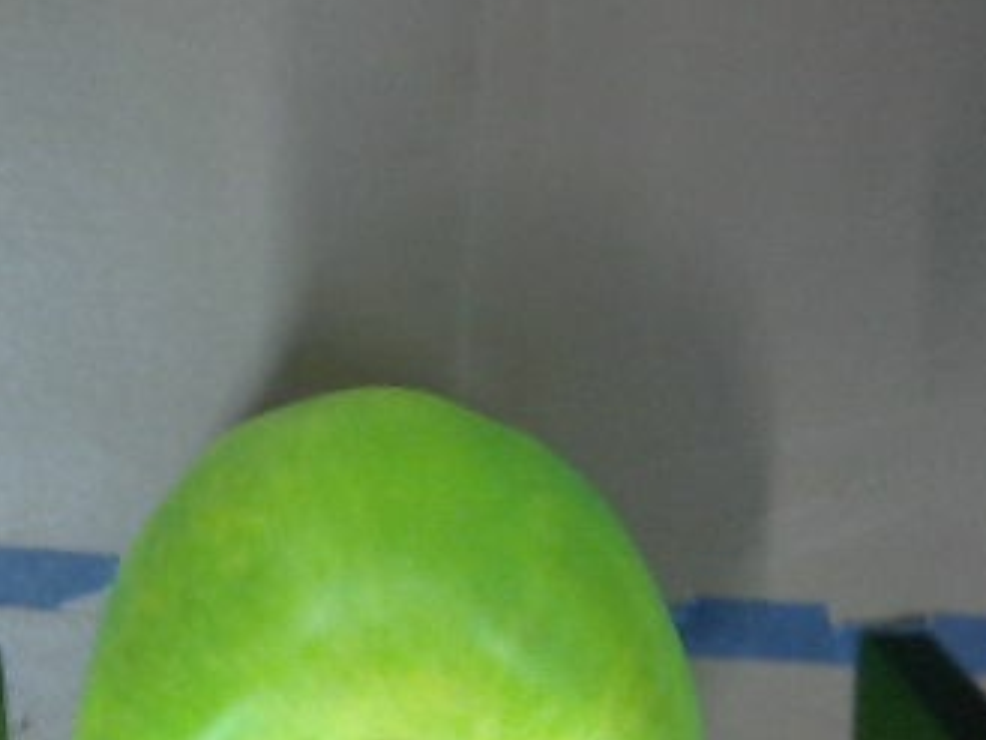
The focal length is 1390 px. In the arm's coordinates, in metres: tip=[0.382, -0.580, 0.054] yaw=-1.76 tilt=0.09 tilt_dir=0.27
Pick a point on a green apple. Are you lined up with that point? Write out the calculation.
Green apple: at (391, 645)
Going straight down, the gripper lands at: (420, 669)
Error right in the image ≈ -0.003 m
Error up in the image ≈ 0.006 m
Image right, in the arm's axes = (cos(yaw), sin(yaw)) = (cos(-1.76), sin(-1.76)) = (-0.188, -0.982)
Image up, in the arm's axes = (-sin(yaw), cos(yaw)) = (0.982, -0.188)
Move = error right · image right + error up · image up = -0.003 · (-0.188, -0.982) + 0.006 · (0.982, -0.188) = (0.006, 0.002) m
Target = tip + move = (0.382, -0.580) + (0.006, 0.002) = (0.388, -0.578) m
Distance to move = √(0.006² + 0.002²) = 0.006 m
Lined up (within 0.02 m)? 0.006 < 0.02, so yes
